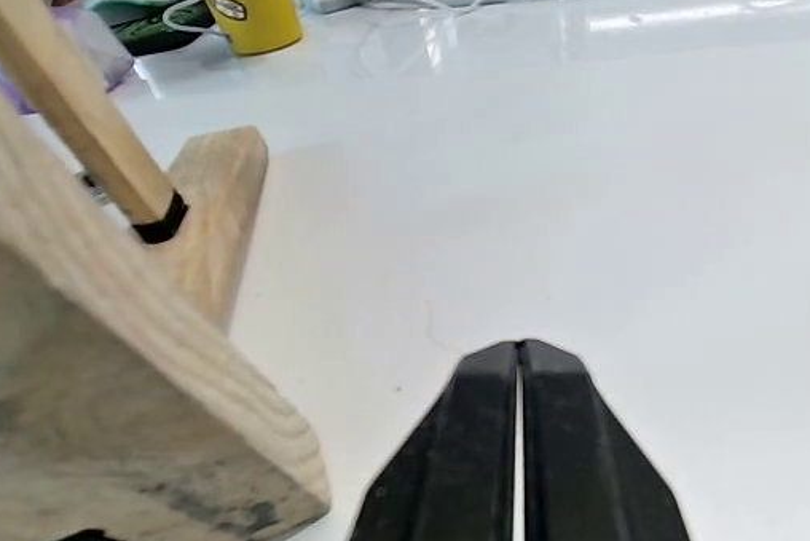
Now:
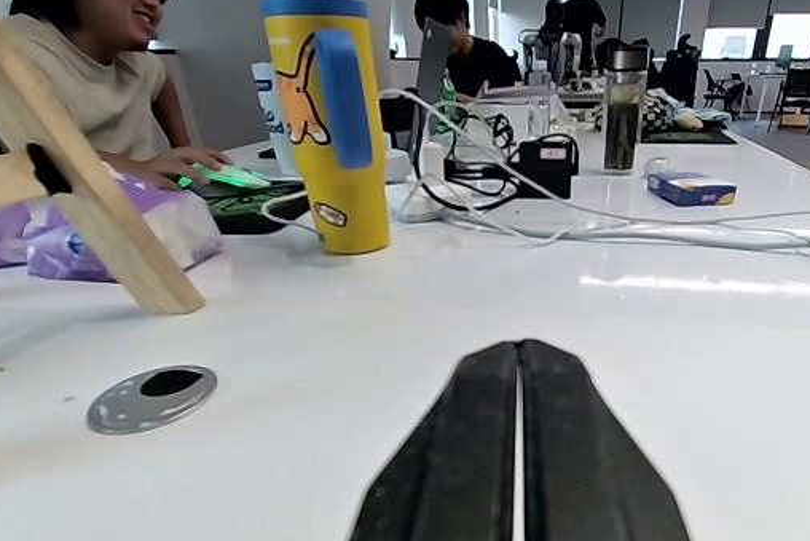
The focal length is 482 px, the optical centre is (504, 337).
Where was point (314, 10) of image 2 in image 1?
out of view
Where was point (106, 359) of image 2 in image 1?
hidden
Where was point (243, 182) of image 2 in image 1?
[145, 0]
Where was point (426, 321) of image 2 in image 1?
[338, 101]
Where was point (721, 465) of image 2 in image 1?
[590, 172]
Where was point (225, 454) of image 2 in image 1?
hidden
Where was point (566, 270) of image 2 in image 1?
[487, 34]
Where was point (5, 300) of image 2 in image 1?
out of view
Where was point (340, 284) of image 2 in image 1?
[254, 82]
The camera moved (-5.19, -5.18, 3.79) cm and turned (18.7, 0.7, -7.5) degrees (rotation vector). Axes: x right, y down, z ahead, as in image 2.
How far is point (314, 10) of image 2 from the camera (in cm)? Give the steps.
Same point in image 1: out of view, so can't triangulate
Depth ≈ 37.8 cm
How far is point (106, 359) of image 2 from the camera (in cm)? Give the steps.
Same point in image 1: hidden, so can't triangulate
Depth ≈ 29.7 cm
